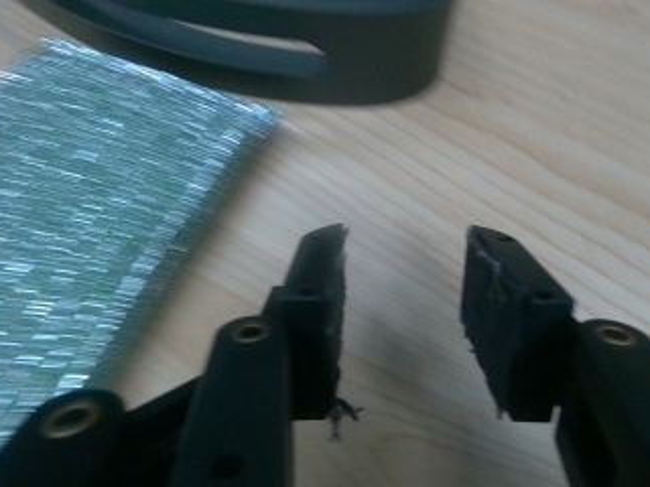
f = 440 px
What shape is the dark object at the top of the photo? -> Curved, with a rounded edge and a long slot
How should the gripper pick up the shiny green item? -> Grip it gently by an edge so the shiny surface isn't scuffed or crushed.
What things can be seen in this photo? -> Black gripper jaws, a shiny green item, a dark curved object, a wood-grain surface
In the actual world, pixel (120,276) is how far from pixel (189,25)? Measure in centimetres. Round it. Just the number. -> 11
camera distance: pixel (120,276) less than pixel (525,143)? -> Yes.
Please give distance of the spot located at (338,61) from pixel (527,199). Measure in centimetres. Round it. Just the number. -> 8
